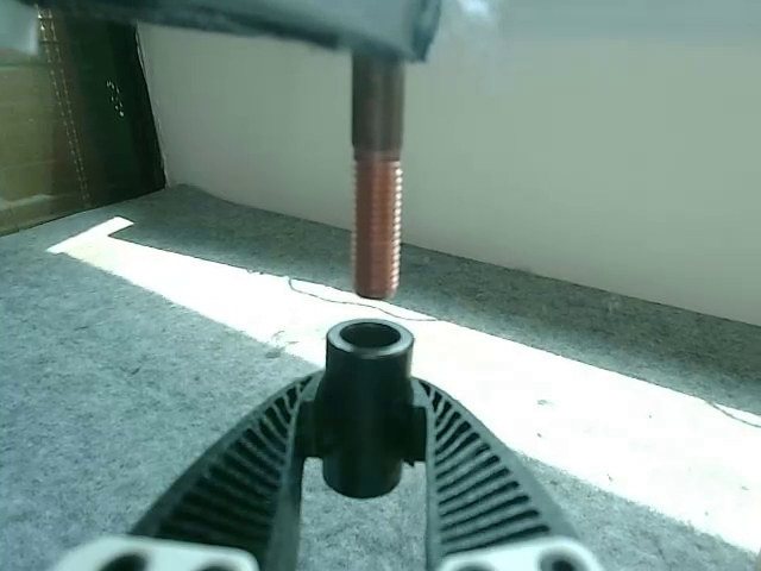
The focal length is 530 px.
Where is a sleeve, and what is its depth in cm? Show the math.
Pixel: (366, 381)
Opposite edges: (364, 319), (364, 497)
Span in the image = 497 - 319 = 178 px
Actual span ≈ 4.0 cm
Distance from the camera = focal length × actual span / span in the image = 530 × 4.0 / 178 = 11.9 cm
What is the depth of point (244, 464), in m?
0.091
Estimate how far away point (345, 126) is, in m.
0.557
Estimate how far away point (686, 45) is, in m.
0.371
